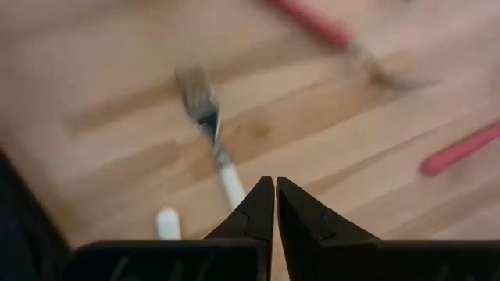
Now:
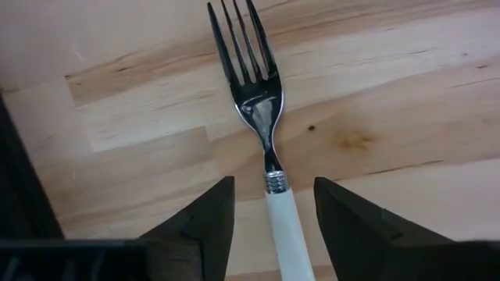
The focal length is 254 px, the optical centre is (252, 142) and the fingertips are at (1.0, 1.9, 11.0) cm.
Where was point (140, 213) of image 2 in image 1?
[133, 205]
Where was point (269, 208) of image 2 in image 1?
[222, 179]
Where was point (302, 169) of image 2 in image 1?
[236, 153]
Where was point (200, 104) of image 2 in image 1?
[168, 125]
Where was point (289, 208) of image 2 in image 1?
[234, 176]
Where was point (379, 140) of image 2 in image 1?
[274, 130]
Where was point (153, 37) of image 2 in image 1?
[131, 85]
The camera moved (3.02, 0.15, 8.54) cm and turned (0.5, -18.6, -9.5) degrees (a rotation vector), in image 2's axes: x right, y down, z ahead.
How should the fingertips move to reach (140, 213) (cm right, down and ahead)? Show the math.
In image 1: (133, 205)
Lens distortion: small
Corrected for the turn = (133, 205) rotated by (-0.5, 18.6, 9.5) degrees = (215, 189)
Disparity in x = 215 - 140 = 75 px
Pixels from centre = 215 - 252 = -37 px
Depth = (focal length * move right - pixels from centre * move ahead) / disparity = (254 * 3.02 - (-37) * 8.54) / 75 = (767.08 - (-315.98)) / 75 = 1083.06 / 75 = 14.4 cm
Right of the camera = (x - centre x) * depth / focal length = (140 - 252) * 14.4 / 254 = -6.3 cm
Down from the camera = (y - centre y) * depth / focal length = (213 - 142) * 14.4 / 254 = 4.0 cm
Offset = (right, down, depth) - fingertips = (-6.3, 4.0, 14.4) - (1.0, 1.9, 11.0) = (-7.3, 2.1, 3.4) cm
Between the fingers? no
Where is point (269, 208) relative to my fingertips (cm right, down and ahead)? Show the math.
In image 1: (222, 179)
Lens distortion: small
Corrected for the turn = (222, 179) rotated by (-0.5, 18.6, 9.5) degrees = (299, 183)
Disparity in x = 299 - 269 = 30 px
Pixels from centre = 299 - 252 = 47 px
Depth = (focal length * move right - pixels from centre * move ahead) / disparity = (254 * 3.02 - 47 * 8.54) / 30 = (767.08 - 401.38) / 30 = 365.7 / 30 = 12.2 cm
Right of the camera = (x - centre x) * depth / focal length = (269 - 252) * 12.2 / 254 = 0.8 cm
Down from the camera = (y - centre y) * depth / focal length = (208 - 142) * 12.2 / 254 = 3.2 cm
Offset = (right, down, depth) - fingertips = (0.8, 3.2, 12.2) - (1.0, 1.9, 11.0) = (-0.2, 1.3, 1.2) cm
Between the fingers? maybe
